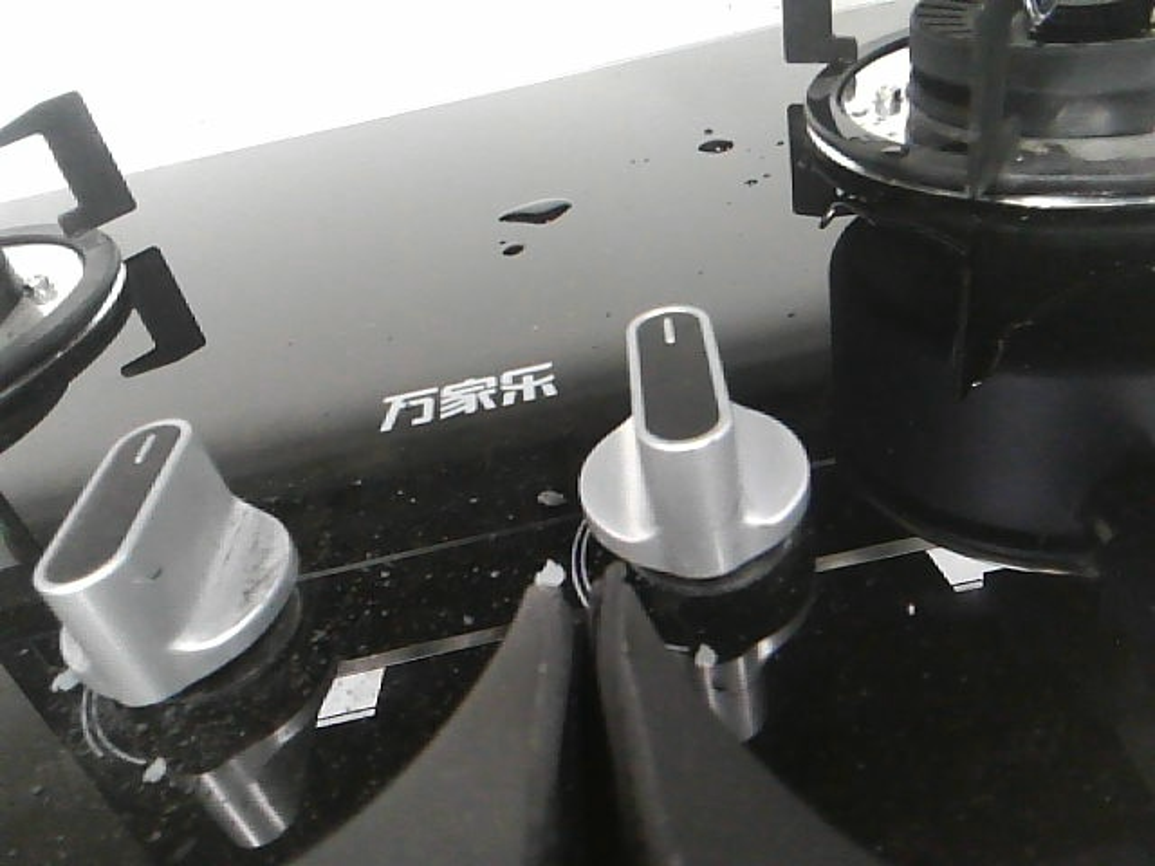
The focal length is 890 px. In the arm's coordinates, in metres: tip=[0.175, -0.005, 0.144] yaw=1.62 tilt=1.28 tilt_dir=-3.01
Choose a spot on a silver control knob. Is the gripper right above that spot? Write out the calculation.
Silver control knob: pixel (163, 576)
Going straight down, the gripper lands at: (629, 798)
Gap right in the image ≈ -0.074 m
Gap up in the image ≈ 0.031 m
Image right, in the arm's axes = (cos(yaw), sin(yaw)) = (cos(1.62), sin(1.62)) = (-0.049, 0.999)
Image up, in the arm's axes = (-sin(yaw), cos(yaw)) = (-0.999, -0.049)
Move = gap right · image right + gap up · image up = -0.074 · (-0.049, 0.999) + 0.031 · (-0.999, -0.049) = (-0.027, -0.075) m
Target = tip + move = (0.175, -0.005) + (-0.027, -0.075) = (0.148, -0.080) m
Distance to move = √((-0.027)² + (-0.075)²) = 0.080 m
Lined up (within 0.02 m)? 0.080 ≥ 0.02, so no
